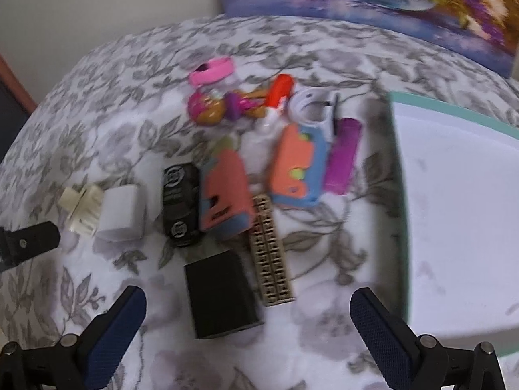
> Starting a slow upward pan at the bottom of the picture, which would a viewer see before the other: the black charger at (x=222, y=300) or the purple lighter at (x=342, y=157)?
the black charger
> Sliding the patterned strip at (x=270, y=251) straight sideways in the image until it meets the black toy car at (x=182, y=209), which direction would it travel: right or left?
left
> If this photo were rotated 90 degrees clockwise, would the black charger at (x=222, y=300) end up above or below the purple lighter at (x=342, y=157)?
above
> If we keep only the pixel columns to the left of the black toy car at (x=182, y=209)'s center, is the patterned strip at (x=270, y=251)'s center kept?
no
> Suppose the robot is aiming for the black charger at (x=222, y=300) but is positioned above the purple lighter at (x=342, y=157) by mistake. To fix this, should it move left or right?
left
